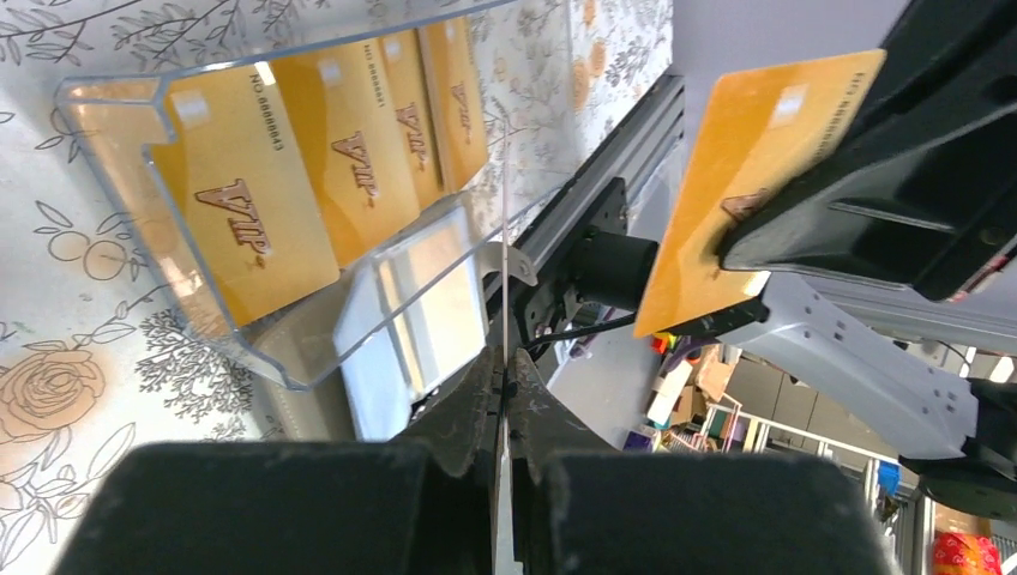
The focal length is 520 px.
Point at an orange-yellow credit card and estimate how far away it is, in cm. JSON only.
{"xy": [782, 108], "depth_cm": 12.1}
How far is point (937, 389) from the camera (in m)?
0.39
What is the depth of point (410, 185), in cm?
24.5
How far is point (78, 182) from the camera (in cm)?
15.2
